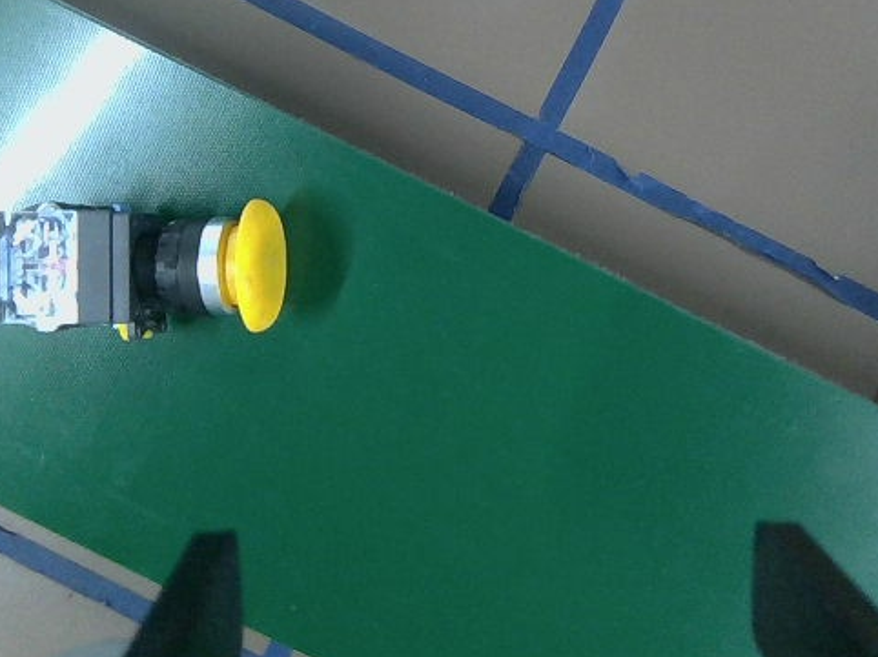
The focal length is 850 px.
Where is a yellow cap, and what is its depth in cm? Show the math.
Pixel: (252, 250)
Endpoints: (252, 201), (252, 332)
Span in the image = 332 - 201 = 131 px
Physical span ≈ 3.8 cm
Depth = focal length × physical span / span in the image = 850 × 3.8 / 131 = 24.7 cm
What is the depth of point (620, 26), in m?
0.34
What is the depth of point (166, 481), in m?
0.27
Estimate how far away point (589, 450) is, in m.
0.27
